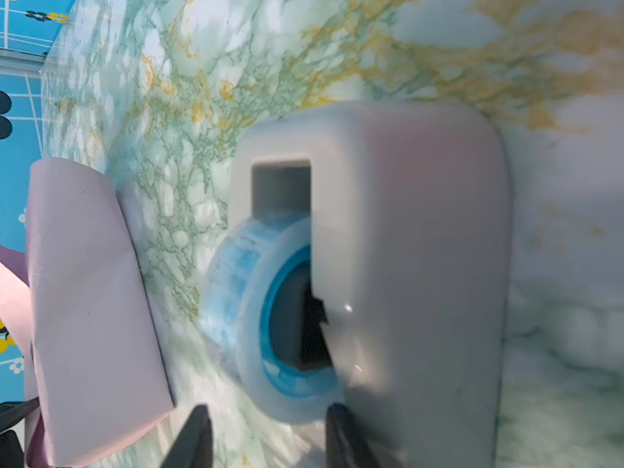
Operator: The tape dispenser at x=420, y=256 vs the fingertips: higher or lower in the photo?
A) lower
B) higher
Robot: B
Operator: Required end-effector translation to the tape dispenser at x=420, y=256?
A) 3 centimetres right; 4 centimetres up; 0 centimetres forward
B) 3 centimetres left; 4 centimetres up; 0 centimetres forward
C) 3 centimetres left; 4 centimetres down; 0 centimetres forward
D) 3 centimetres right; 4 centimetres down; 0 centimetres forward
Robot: A
